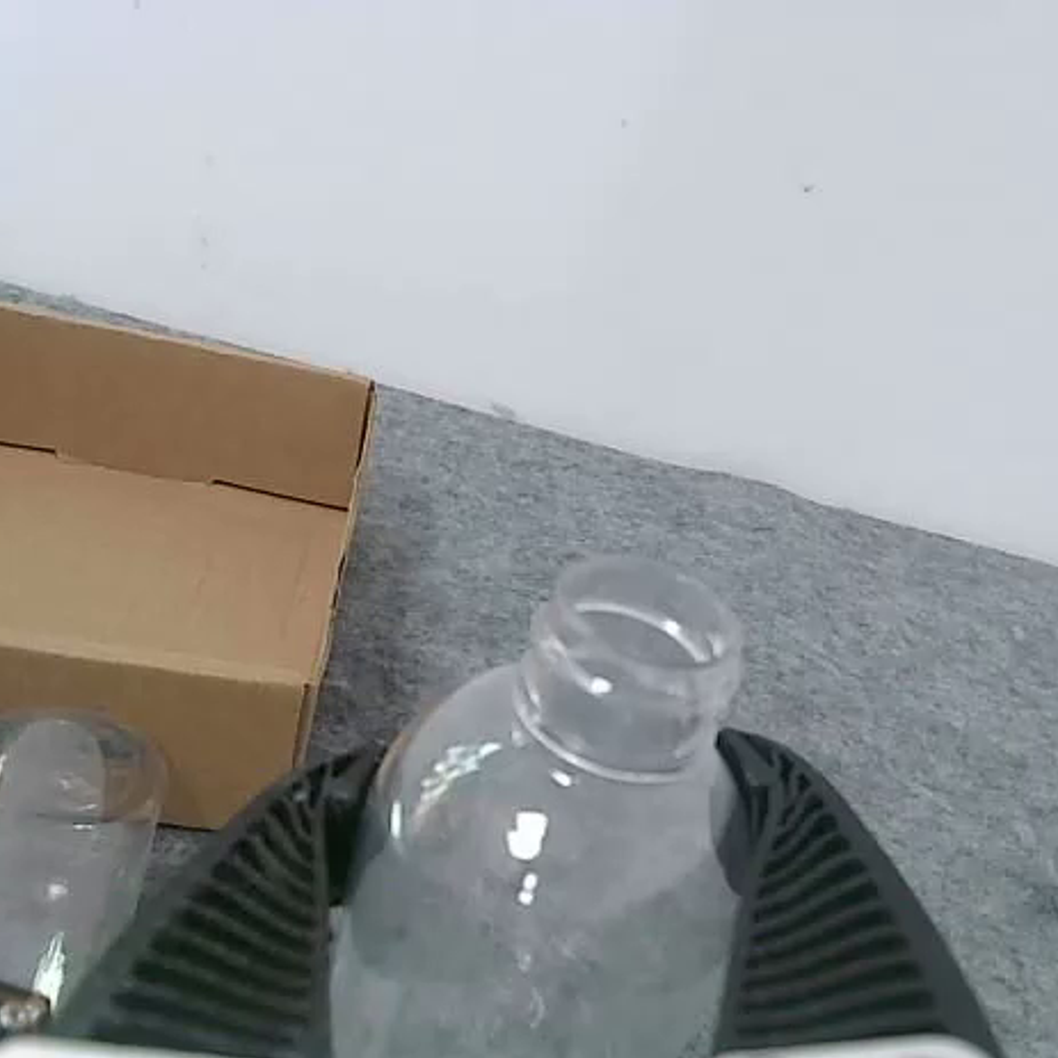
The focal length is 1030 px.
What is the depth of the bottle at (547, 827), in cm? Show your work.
Physical span ≈ 4.0 cm
Endpoints: (365, 824), (723, 831)
Span in the image = √((723 − 365)² + (831 − 824)²) = 358 px
Distance = focal length × physical span ÷ span in the image = 1030 × 4.0 ÷ 358 = 11.5 cm
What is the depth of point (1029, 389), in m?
0.521
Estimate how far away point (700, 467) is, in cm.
55.7
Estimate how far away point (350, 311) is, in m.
0.518
